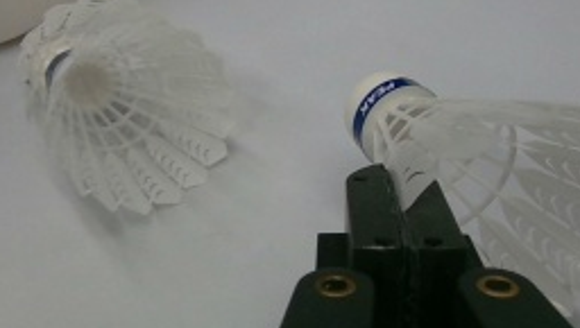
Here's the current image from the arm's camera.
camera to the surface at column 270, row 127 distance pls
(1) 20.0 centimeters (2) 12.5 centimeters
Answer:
(1)
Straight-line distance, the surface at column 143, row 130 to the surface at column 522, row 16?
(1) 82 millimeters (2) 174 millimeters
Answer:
(2)
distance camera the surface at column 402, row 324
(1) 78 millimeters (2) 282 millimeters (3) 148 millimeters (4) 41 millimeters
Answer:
(1)
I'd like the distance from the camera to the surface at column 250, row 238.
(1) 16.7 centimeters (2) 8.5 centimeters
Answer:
(1)
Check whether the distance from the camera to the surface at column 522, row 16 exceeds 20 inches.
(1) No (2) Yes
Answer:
(1)
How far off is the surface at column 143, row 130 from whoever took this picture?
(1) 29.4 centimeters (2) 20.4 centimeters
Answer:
(2)
